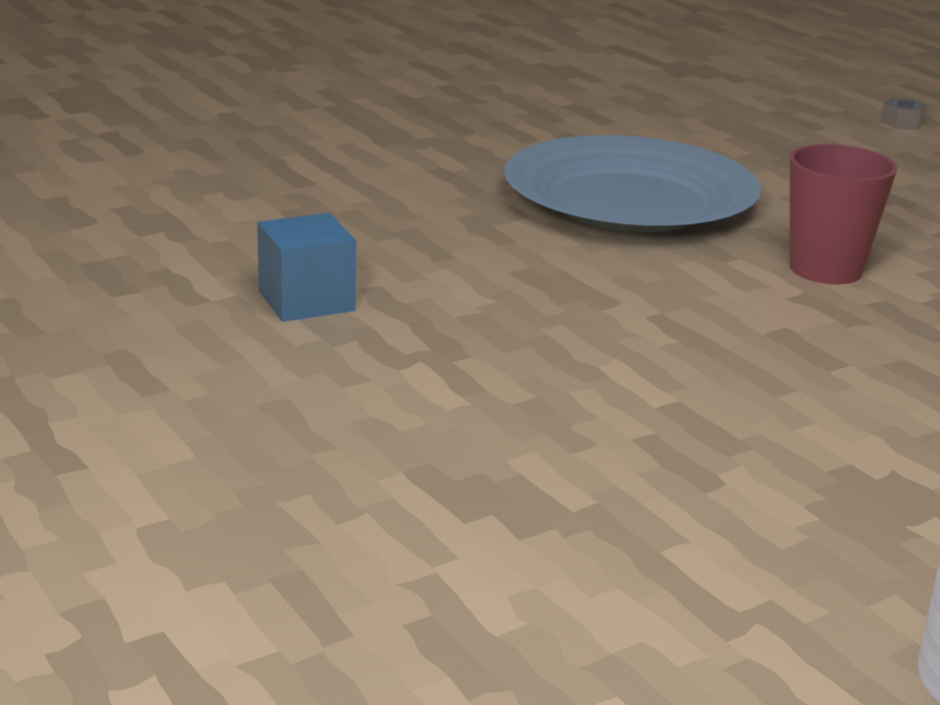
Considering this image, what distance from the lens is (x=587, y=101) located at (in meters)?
1.326

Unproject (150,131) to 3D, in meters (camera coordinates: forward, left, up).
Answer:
(1.207, 0.252, 0.174)

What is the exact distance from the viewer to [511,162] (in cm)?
112.0

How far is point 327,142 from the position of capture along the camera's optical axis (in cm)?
120.2

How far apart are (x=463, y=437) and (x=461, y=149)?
1.477ft

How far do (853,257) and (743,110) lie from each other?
36.4 cm

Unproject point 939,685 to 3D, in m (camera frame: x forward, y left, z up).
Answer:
(0.623, -0.190, -0.135)

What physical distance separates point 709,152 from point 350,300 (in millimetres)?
364

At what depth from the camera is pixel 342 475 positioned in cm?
76.1

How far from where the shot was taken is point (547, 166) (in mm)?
1140

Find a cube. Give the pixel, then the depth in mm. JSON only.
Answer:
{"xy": [306, 266], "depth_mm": 903}

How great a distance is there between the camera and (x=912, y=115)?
1.290 metres

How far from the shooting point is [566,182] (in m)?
1.134

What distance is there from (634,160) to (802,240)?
0.208m

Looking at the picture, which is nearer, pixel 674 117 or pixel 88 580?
pixel 88 580

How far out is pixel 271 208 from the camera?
42.24 inches

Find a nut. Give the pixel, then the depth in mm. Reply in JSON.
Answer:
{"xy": [904, 113], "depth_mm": 1290}

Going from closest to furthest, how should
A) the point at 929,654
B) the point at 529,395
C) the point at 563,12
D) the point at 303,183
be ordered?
1. the point at 929,654
2. the point at 529,395
3. the point at 303,183
4. the point at 563,12

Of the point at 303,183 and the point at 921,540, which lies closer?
the point at 921,540
